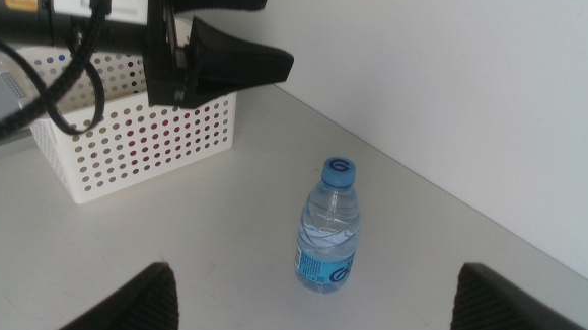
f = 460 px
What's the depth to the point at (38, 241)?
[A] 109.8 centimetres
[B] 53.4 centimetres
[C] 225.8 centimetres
[B]

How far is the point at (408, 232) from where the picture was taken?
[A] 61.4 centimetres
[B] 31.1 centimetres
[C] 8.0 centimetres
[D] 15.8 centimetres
[A]

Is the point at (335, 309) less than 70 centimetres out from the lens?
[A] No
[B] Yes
[B]

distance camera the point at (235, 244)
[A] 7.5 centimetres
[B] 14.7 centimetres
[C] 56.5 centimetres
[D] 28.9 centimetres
[C]

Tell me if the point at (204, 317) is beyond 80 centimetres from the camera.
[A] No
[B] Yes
[A]

